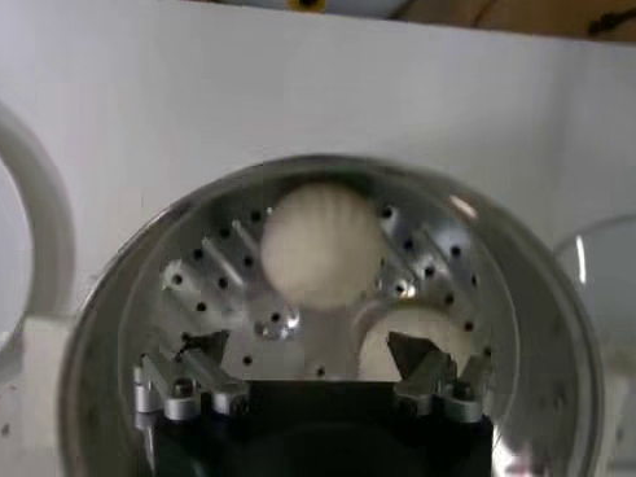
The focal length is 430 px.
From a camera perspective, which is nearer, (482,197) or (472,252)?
(482,197)

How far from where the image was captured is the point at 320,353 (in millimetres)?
299

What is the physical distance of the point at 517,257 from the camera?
0.247 m

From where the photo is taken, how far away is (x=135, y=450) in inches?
11.40

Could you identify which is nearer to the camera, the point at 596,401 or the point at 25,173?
the point at 596,401

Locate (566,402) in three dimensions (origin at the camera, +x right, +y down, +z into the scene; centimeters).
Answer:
(15.0, 9.9, 26.6)

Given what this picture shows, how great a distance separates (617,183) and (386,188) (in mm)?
311

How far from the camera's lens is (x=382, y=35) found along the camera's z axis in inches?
16.07

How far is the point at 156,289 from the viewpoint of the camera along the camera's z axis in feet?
0.916

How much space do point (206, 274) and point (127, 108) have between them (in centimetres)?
21.6

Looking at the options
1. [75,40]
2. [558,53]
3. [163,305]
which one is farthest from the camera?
[558,53]

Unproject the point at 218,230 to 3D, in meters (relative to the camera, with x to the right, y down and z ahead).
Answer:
(-0.066, -0.005, 0.277)

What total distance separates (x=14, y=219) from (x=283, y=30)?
316 mm

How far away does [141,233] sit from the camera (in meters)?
0.202

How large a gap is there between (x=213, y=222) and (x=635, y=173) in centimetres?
43.2

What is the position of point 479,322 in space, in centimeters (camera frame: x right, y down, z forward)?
(11.4, 5.9, 30.8)

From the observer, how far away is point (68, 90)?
1.268 feet

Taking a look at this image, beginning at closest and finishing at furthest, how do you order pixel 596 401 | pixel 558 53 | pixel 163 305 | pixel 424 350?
pixel 424 350, pixel 596 401, pixel 163 305, pixel 558 53

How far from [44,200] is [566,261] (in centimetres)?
53.9

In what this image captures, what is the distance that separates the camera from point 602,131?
1.448ft

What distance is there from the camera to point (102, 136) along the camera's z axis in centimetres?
39.7

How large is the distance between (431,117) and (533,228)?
157 millimetres

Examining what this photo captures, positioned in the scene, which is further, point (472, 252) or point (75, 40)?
point (75, 40)
